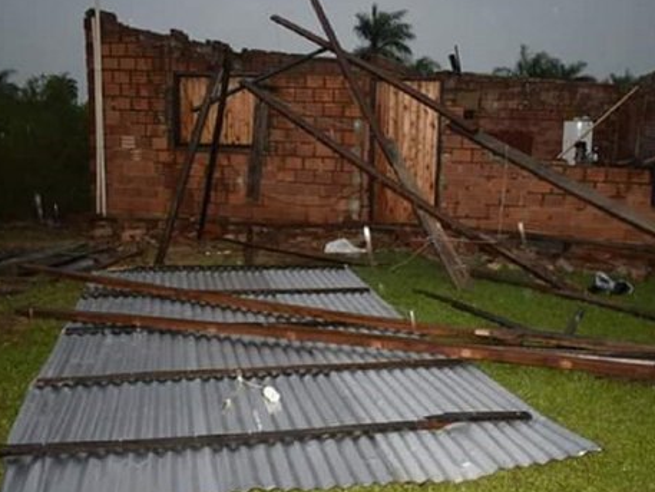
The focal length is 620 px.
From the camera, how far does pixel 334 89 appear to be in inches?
378

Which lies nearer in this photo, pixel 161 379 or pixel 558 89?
pixel 161 379

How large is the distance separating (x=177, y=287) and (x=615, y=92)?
290 inches

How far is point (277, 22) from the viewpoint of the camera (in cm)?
736

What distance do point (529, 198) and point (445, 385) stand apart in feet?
18.9

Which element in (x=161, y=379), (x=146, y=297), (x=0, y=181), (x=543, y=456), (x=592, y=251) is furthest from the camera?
(x=0, y=181)

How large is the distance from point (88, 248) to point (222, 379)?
5490mm

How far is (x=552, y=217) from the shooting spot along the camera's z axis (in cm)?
930

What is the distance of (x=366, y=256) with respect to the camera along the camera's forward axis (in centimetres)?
911

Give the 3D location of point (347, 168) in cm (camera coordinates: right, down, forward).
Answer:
(31, -122, 976)

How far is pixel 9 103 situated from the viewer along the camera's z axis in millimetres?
12954

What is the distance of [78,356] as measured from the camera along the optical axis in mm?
4467

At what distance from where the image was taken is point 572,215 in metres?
9.23

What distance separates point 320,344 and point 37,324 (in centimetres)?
272

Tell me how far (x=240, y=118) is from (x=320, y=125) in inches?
51.6

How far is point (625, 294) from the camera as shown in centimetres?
741

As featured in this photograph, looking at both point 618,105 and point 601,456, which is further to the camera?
point 618,105

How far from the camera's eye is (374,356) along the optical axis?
4.70 metres

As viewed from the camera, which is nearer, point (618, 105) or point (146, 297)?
point (146, 297)

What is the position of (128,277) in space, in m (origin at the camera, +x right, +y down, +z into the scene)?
(-2.23, 0.35, 6.85)

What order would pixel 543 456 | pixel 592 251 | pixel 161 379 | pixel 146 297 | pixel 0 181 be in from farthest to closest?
1. pixel 0 181
2. pixel 592 251
3. pixel 146 297
4. pixel 161 379
5. pixel 543 456

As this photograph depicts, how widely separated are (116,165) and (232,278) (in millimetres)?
4078

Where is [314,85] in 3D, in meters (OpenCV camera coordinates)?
(-0.20, -2.50, 9.62)
